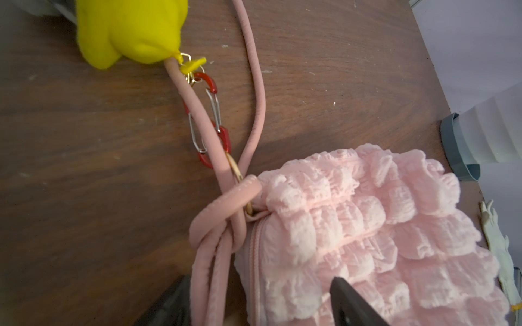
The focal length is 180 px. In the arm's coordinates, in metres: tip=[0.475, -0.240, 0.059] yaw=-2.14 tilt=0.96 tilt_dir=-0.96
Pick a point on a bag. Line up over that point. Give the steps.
Bag: pixel (356, 215)
Where the gripper would land: (255, 272)
Offset right in the picture: about 0.055 m
Offset up in the picture: about 0.029 m
Picture right, in the arm's axes = (cos(yaw), sin(yaw)) = (cos(-2.14), sin(-2.14)) = (-0.539, -0.842)
Picture up, in the arm's axes = (-sin(yaw), cos(yaw)) = (0.842, -0.539)
Move = offset right * picture right + offset up * picture up = 0.055 * (-0.539, -0.842) + 0.029 * (0.842, -0.539) = (-0.005, -0.062) m
Target = tip + move = (0.475, -0.240) + (-0.005, -0.062) = (0.470, -0.302) m
Distance to move = sqrt((-0.005)^2 + (-0.062)^2) = 0.062 m
Lined up before moving (within 0.02 m)? 0.062 >= 0.02, so no
